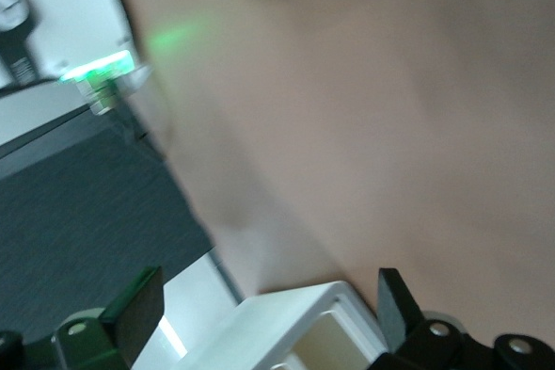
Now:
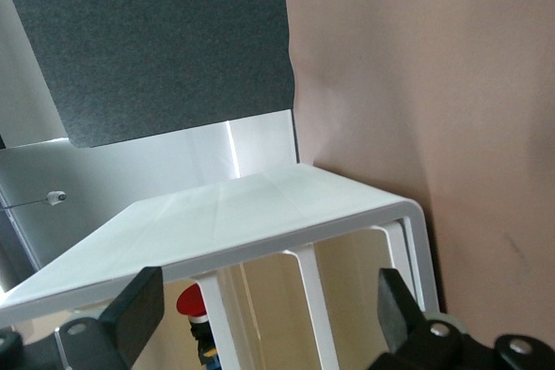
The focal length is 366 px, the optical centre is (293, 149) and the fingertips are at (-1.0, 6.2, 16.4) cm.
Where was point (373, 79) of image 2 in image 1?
[273, 213]
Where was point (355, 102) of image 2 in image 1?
[267, 231]
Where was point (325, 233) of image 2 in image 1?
[294, 336]
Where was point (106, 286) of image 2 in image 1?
out of view
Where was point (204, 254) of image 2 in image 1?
out of view
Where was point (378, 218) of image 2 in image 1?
[322, 305]
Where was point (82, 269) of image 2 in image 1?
out of view
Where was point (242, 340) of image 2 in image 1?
out of view
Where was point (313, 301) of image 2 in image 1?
out of view
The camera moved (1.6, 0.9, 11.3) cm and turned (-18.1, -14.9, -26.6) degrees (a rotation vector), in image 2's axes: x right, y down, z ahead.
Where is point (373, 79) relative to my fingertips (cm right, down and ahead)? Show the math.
In image 1: (273, 213)
Lens distortion: small
Without the rotation = (273, 213) rotated by (18.1, 14.9, 26.6) degrees = (366, 106)
Shift in y = 106 − 79 = 27 px
Pixels from centre = 106 − 149 = -43 px
Depth = (focal length × move down − pixels from centre × move ahead) / shift = (366 × 0.9 − (-43) × 11.3) / 27 = (329.4 − (-485.9)) / 27 = 815.3 / 27 = 30.2 cm
Right of the camera = (x − centre x) × depth / focal length = (373 − 293) × 30.2 / 366 = 6.6 cm
Down from the camera = (y − centre y) × depth / focal length = (79 − 149) × 30.2 / 366 = -5.8 cm
From the fingertips = (right, down, depth) − fingertips = (6.6, -5.8, 30.2) − (-1.0, 6.2, 16.4) = (7.6, -12.0, 13.8) cm
Between the fingers? no
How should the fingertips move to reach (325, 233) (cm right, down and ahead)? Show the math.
In image 1: (294, 336)
Lens distortion: small, but the point shifts too little to triangulate reliably
Estimated depth ≈ 24.0 cm
Right of the camera = (x − centre x) × depth / focal length = (325 − 293) × 24.0 / 366 = 2.1 cm
Down from the camera = (y − centre y) × depth / focal length = (233 − 149) × 24.0 / 366 = 5.5 cm
From the fingertips = (right, down, depth) − fingertips = (2.1, 5.5, 24.0) − (-1.0, 6.2, 16.4) = (3.1, -0.7, 7.6) cm
Between the fingers? no
